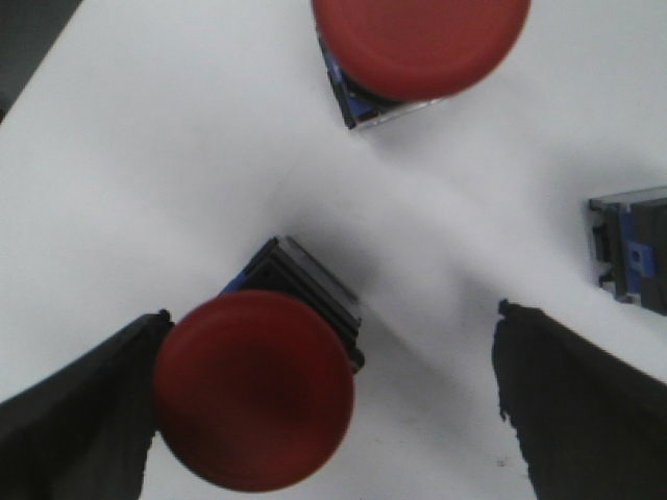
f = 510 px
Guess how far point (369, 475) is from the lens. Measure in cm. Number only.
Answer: 17.4
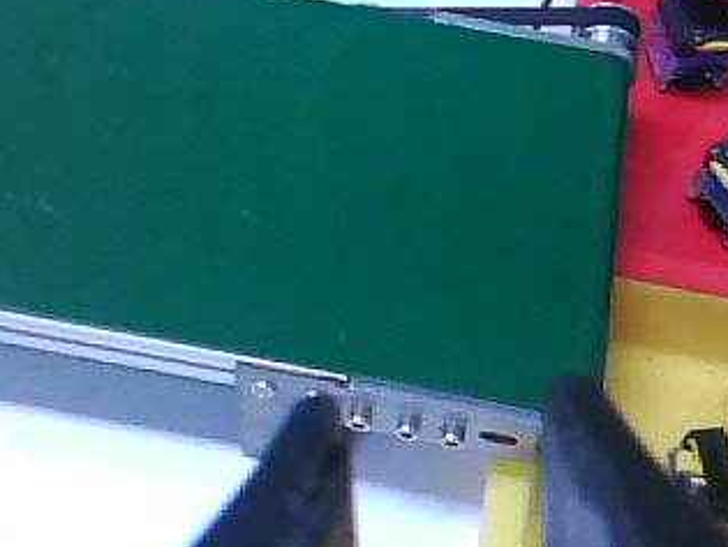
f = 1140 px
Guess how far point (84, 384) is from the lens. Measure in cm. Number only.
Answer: 40.1
